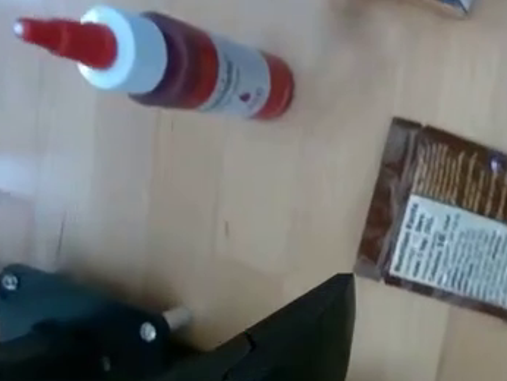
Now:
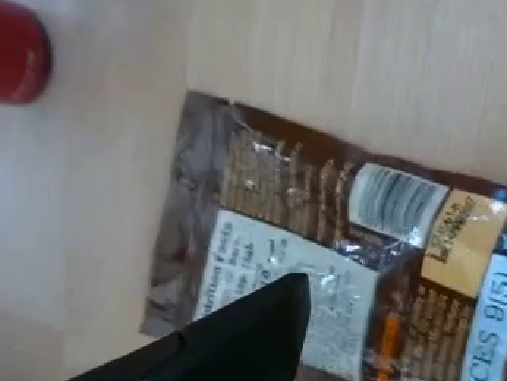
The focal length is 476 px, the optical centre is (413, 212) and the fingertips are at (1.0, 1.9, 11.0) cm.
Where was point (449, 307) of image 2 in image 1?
out of view
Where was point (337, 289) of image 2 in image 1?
[498, 245]
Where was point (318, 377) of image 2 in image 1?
[477, 305]
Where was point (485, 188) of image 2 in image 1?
out of view
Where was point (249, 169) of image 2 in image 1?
[436, 168]
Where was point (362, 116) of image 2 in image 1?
out of view
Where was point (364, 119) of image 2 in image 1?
out of view
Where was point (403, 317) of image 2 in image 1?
out of view
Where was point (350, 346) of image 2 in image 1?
out of view
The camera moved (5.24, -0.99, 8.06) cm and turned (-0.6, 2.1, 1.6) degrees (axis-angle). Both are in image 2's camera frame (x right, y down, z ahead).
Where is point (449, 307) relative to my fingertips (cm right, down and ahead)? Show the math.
Match in image 1: out of view, so can't triangulate
Depth by eye ≈ 11.4 cm
Right of the camera = (x − centre x) × depth / focal length = (449 − 413) × 11.4 / 476 = 0.9 cm
Down from the camera = (y − centre y) × depth / focal length = (307 − 212) × 11.4 / 476 = 2.3 cm
From the fingertips = (right, down, depth) − fingertips = (0.9, 2.3, 11.4) − (1.0, 1.9, 11.0) = (-0.1, 0.4, 0.4) cm
Between the fingers? yes
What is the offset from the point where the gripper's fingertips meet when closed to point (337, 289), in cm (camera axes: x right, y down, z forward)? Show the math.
Match in image 1: (498, 245)
Lens distortion: small
Without the rotation = (498, 245) rotated by (0.6, -2.1, -1.6) degrees = (481, 238)
Shift in x = 481 − 337 = 144 px
Pixels from centre = 481 − 413 = 68 px
Depth = (focal length × move right − pixels from centre × move ahead) / shift = (476 × 5.24 − 68 × 8.06) / 144 = (2494.24 − 548.08) / 144 = 1946.16 / 144 = 13.5 cm
Right of the camera = (x − centre x) × depth / focal length = (337 − 413) × 13.5 / 476 = -2.2 cm
Down from the camera = (y − centre y) × depth / focal length = (289 − 212) × 13.5 / 476 = 2.2 cm
From the fingertips = (right, down, depth) − fingertips = (-2.2, 2.2, 13.5) − (1.0, 1.9, 11.0) = (-3.2, 0.3, 2.5) cm
Between the fingers? no
